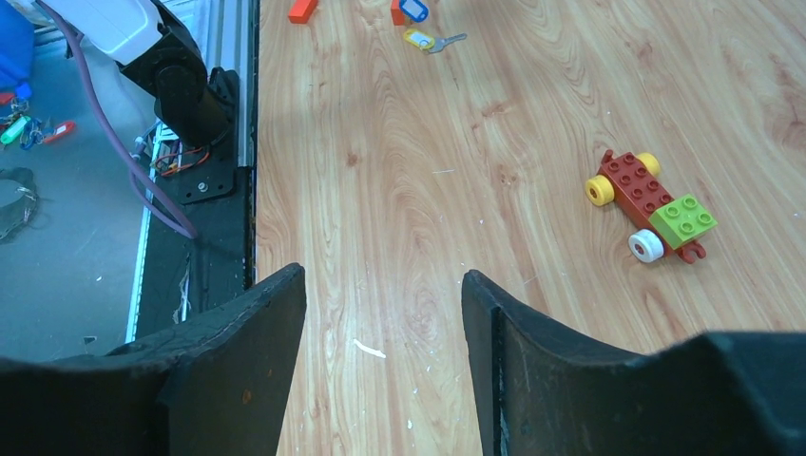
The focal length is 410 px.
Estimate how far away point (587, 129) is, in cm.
42.5
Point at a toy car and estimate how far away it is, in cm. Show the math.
Position in the image: (673, 220)
Opposite edges: (600, 161), (696, 258)
Size in pixels = √((696 − 600)² + (258 − 161)²) = 136 px
Actual size ≈ 11.6 cm
Depth = focal length × actual size ÷ size in pixels = 410 × 11.6 ÷ 136 = 35.0 cm
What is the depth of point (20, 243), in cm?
49.3
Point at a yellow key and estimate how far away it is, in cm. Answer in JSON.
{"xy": [415, 37], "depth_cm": 52.4}
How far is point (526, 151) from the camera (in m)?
0.427
